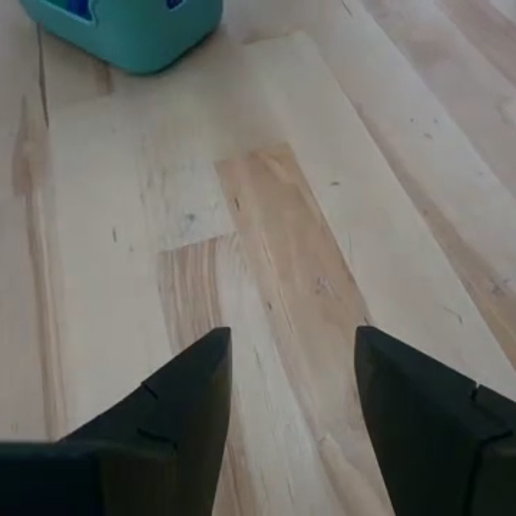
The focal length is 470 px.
Work out how much the end effector should move sideways and vertically to point at the teal bin at pixel (136, 33). Answer in m. A rough figure will do. Number only. Count right and up as positive.
-0.08, 0.09
